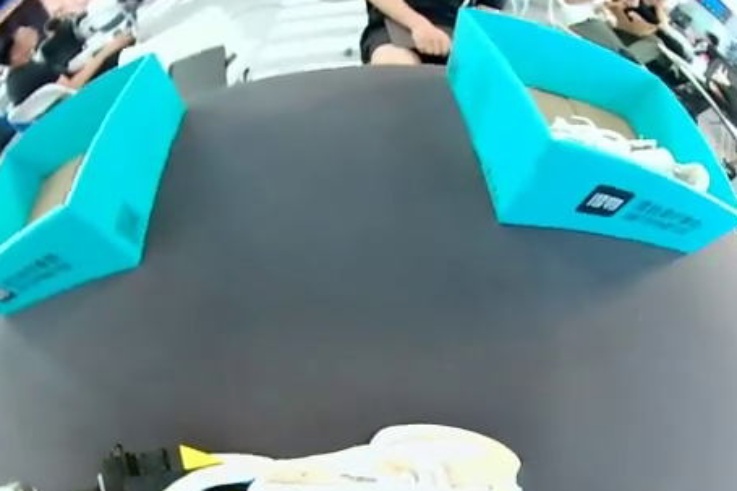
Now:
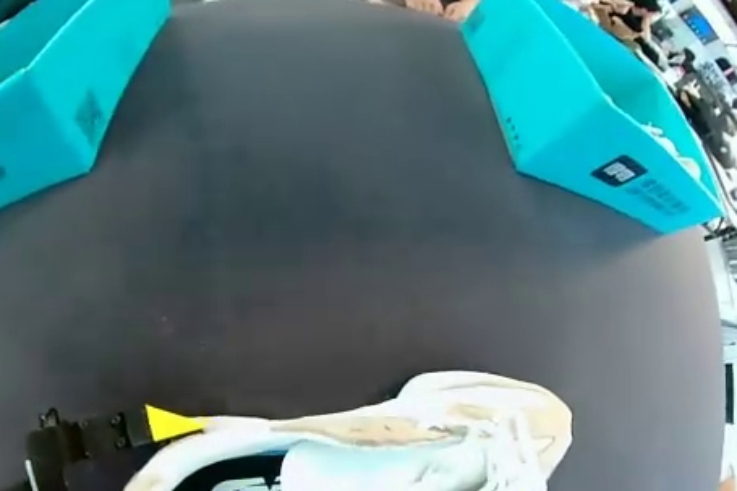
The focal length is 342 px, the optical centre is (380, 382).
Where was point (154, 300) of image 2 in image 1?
[193, 365]
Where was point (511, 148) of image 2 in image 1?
[493, 198]
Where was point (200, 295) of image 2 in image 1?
[224, 362]
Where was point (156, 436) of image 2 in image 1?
[186, 466]
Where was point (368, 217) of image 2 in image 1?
[352, 291]
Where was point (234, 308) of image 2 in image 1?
[249, 372]
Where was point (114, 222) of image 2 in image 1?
[160, 303]
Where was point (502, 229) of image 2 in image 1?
[482, 283]
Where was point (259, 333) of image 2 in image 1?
[267, 391]
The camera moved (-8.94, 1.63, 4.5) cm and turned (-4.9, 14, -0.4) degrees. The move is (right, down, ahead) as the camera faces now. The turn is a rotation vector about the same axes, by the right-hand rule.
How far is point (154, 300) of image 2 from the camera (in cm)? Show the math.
In image 1: (193, 365)
Lens distortion: too large to triangulate
Depth ~ 19.6 cm
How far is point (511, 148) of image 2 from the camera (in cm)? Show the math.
In image 1: (493, 198)
Lens distortion: too large to triangulate
Depth ~ 28.1 cm
